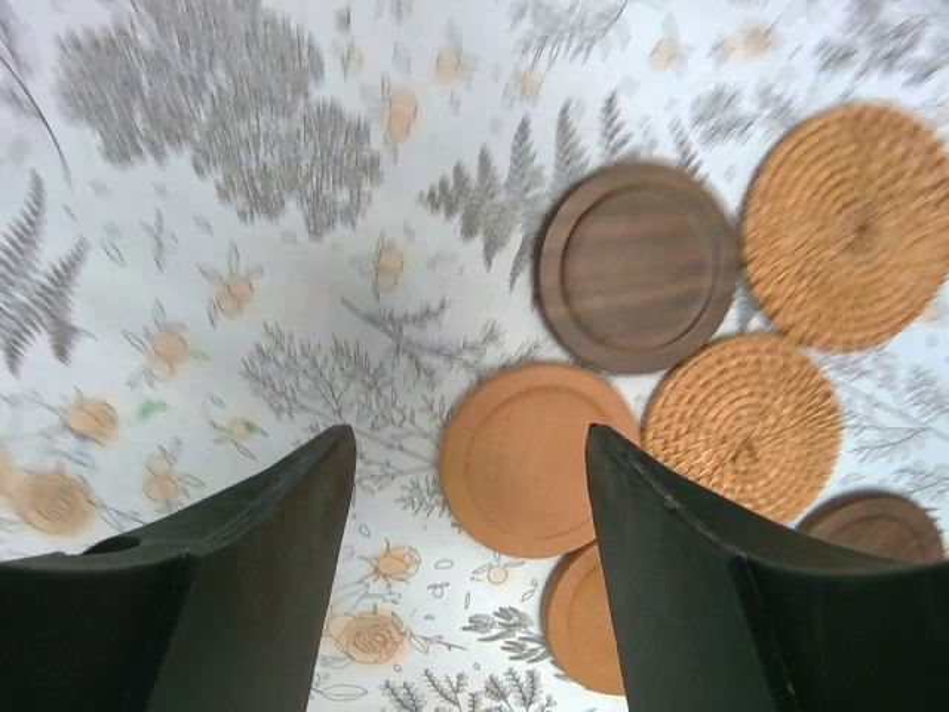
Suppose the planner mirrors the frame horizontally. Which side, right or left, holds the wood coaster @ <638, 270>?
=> left
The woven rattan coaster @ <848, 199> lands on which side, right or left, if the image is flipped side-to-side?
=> left
